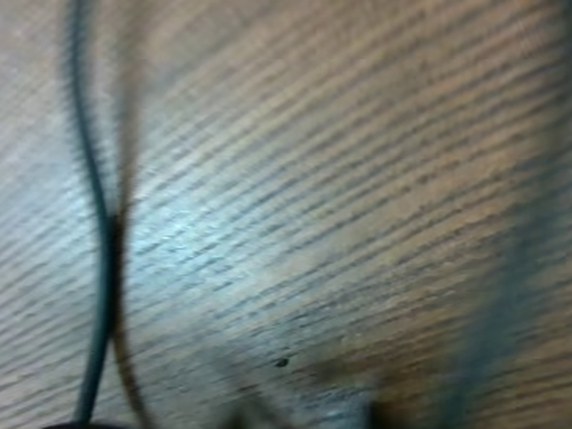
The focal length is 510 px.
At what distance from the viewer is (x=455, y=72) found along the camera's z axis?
81 millimetres

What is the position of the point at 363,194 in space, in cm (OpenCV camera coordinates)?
(1.4, -0.4, 9.0)

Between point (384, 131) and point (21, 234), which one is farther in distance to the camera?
point (21, 234)

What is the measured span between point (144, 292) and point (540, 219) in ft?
0.271

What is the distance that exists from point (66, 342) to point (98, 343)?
0.43 inches

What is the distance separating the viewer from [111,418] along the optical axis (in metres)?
0.125

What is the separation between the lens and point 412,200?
87mm

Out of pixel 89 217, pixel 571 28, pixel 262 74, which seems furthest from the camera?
pixel 89 217

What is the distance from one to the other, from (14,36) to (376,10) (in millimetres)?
84

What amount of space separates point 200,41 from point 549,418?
0.093m

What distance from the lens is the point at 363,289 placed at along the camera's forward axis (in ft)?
0.304

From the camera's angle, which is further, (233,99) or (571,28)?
(233,99)

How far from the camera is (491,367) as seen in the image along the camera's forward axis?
0.085 m

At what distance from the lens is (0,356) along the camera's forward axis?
139 mm

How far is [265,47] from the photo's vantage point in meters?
0.094

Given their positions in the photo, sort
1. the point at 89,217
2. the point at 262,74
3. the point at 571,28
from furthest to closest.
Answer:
the point at 89,217, the point at 262,74, the point at 571,28

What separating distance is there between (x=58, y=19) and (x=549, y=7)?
9.7 cm

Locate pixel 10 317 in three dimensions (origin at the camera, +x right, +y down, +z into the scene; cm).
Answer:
(-7.2, 2.7, 13.5)

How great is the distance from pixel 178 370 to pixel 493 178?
78mm

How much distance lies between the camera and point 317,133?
0.092 m

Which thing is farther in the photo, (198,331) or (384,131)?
(198,331)

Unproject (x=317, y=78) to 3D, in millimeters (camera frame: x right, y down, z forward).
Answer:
(6, -24, 91)

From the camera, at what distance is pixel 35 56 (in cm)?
11.8
